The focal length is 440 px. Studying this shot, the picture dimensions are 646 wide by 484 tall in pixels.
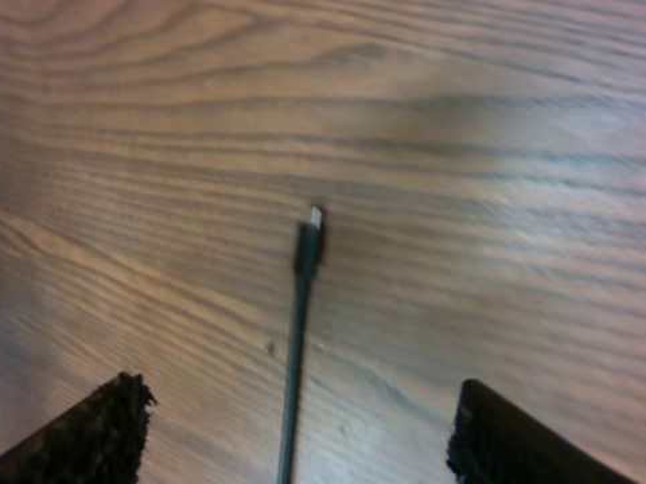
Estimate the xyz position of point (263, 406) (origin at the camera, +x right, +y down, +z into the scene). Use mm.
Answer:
(-28, 75, 199)

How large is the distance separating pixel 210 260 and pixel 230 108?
6.8 cm

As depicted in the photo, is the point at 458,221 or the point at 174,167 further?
the point at 174,167

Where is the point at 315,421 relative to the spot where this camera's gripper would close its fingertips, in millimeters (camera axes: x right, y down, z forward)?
(0, 45, 98)

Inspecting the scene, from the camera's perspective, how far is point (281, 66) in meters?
0.179

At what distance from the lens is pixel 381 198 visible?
174 mm

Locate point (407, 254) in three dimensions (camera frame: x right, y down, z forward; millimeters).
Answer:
(33, 5, 174)

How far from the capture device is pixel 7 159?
0.223 meters

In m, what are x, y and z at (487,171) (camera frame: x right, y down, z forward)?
(0.061, -0.026, 0.163)

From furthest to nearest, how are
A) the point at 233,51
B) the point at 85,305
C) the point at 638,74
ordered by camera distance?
1. the point at 85,305
2. the point at 233,51
3. the point at 638,74

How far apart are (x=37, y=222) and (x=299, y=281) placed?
0.147m

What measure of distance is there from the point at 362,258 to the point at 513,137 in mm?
71

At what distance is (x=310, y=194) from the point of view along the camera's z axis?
0.595 ft

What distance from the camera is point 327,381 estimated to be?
189 millimetres

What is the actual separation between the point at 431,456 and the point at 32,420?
218mm

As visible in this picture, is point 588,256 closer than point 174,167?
Yes

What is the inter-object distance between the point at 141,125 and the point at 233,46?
0.186ft

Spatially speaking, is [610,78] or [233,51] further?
[233,51]

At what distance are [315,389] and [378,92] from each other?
0.127 metres

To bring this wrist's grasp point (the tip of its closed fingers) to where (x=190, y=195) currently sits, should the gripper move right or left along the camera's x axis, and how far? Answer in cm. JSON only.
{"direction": "left", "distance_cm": 5.7}

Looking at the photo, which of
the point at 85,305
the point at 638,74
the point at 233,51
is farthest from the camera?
the point at 85,305

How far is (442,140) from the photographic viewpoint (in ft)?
0.543

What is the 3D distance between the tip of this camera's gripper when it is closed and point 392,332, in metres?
0.090

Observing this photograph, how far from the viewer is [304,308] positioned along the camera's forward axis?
7.38 inches

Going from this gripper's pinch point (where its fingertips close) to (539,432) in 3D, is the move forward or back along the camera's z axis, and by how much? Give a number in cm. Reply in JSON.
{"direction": "back", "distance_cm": 2.5}

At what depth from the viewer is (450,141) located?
0.541ft

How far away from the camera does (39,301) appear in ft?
0.748
